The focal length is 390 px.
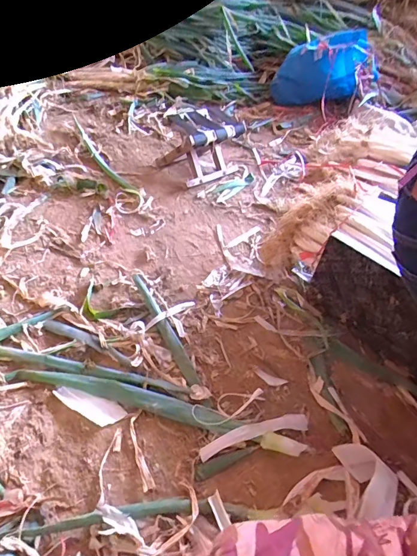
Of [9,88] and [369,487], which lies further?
[9,88]

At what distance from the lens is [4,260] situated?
103.7 centimetres

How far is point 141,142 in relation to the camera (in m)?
1.470

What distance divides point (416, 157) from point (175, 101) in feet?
4.155

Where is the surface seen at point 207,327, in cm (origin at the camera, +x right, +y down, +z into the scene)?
(-0.4, 12.1, 96.1)

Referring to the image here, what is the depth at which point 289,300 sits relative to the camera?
103.3 centimetres

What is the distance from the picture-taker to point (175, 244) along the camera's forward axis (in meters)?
1.145

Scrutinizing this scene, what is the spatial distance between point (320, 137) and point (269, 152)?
218 millimetres

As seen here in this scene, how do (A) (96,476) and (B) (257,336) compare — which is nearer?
(A) (96,476)

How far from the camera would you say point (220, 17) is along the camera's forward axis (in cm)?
169.1

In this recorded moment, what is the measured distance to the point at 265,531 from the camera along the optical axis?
0.330 meters

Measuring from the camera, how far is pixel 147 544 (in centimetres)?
66.0

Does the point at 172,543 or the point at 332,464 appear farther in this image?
the point at 332,464

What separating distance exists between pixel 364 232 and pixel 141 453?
0.647 m

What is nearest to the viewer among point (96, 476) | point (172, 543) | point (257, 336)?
point (172, 543)

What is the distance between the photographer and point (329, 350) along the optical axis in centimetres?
94.7

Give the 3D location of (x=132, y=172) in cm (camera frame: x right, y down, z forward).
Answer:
(-26.5, -36.7, 136.7)

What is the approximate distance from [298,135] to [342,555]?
5.060 feet

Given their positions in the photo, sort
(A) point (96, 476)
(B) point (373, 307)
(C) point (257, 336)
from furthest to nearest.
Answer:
(C) point (257, 336) > (B) point (373, 307) > (A) point (96, 476)

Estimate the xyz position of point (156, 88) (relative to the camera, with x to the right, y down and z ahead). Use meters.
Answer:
(-0.221, -0.800, 1.651)

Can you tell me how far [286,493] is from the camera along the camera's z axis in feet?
2.413

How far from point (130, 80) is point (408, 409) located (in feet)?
5.232

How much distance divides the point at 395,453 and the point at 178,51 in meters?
1.742
